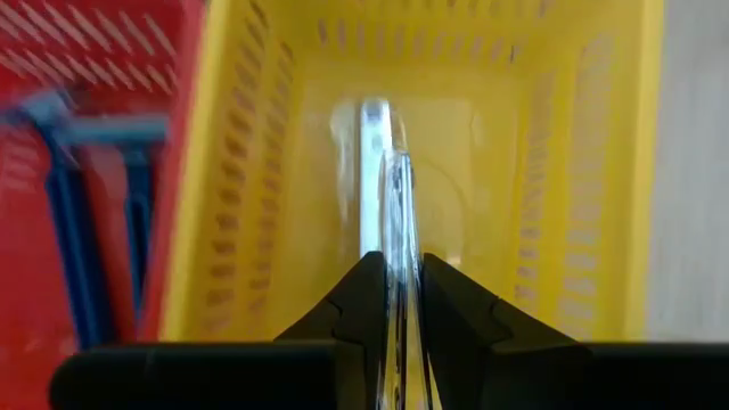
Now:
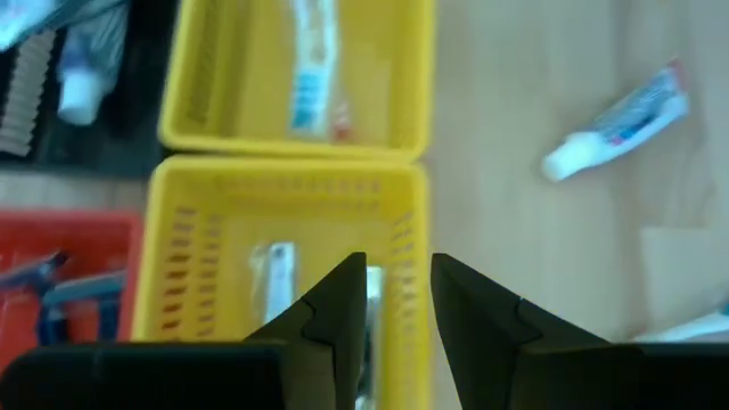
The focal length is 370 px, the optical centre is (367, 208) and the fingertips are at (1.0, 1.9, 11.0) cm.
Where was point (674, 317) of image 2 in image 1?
out of view
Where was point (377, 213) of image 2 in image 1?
[513, 69]
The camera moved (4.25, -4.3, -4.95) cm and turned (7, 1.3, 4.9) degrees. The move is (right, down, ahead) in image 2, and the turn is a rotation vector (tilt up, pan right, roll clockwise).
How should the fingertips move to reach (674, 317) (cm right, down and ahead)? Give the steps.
In image 1: out of view, so can't triangulate
Depth ≈ 20.0 cm
Right of the camera ≈ 16.8 cm
Down from the camera ≈ 6.0 cm
From the fingertips = (right, down, depth) − fingertips = (16.8, 6.0, 20.0) − (1.0, 1.9, 11.0) = (15.8, 4.1, 9.0) cm
If I closed now, would that point be between the fingertips? no
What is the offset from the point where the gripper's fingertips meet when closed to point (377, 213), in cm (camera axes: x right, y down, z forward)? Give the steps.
In image 1: (513, 69)
Lens distortion: small
Corrected for the turn = (513, 69) rotated by (-7, -1.3, -4.9) degrees = (488, 109)
Parallax in x = 488 − 377 = 111 px
Pixels from centre = 488 − 367 = 121 px
Depth = (focal length × move right − pixels from centre × move ahead) ÷ parallax = (370 × 4.25 − 121 × (-4.95)) ÷ 111 = (1572.5 − (-598.95)) ÷ 111 = 2171.45 ÷ 111 = 19.6 cm
Right of the camera = (x − centre x) × depth ÷ focal length = (377 − 367) × 19.6 ÷ 370 = 0.5 cm
Down from the camera = (y − centre y) × depth ÷ focal length = (213 − 208) × 19.6 ÷ 370 = 0.3 cm
From the fingertips = (right, down, depth) − fingertips = (0.5, 0.3, 19.6) − (1.0, 1.9, 11.0) = (-0.5, -1.6, 8.6) cm
If I closed now, would that point be between the fingertips? no
